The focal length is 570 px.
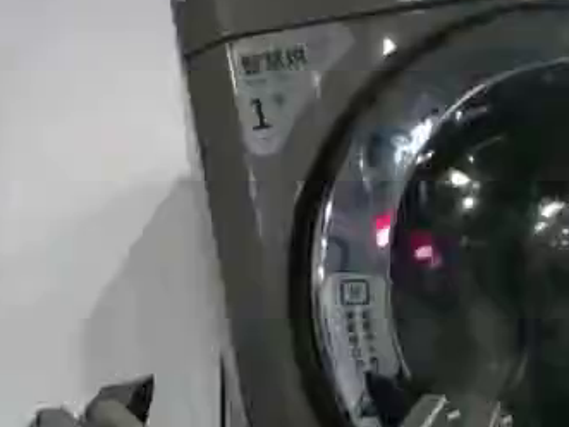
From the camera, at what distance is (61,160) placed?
123.2cm

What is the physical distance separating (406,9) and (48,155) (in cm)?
90.0

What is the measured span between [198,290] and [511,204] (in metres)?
0.734

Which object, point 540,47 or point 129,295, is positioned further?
point 129,295

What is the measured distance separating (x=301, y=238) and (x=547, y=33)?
1.064ft

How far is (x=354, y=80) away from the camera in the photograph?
58.6 centimetres

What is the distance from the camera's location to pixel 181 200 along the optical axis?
1.234m

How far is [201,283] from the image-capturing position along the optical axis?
1189 millimetres

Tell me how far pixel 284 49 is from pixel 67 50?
90.1cm

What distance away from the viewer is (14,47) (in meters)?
1.294

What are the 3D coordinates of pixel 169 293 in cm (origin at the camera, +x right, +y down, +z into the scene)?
(-24.5, 16.9, 117.7)

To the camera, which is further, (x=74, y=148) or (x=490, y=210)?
(x=74, y=148)

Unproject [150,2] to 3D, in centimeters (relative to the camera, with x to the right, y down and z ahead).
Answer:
(-32.0, -49.6, 136.0)

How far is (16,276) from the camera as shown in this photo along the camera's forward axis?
1.156 metres

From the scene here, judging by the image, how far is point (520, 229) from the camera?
0.599 meters

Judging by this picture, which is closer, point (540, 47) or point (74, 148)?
point (540, 47)

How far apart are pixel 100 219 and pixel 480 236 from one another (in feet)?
2.803

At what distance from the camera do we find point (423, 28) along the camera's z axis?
1.993ft

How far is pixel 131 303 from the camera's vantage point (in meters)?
1.164

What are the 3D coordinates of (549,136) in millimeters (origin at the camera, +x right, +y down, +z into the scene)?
(271, -77, 613)

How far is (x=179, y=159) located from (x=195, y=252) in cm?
21.4
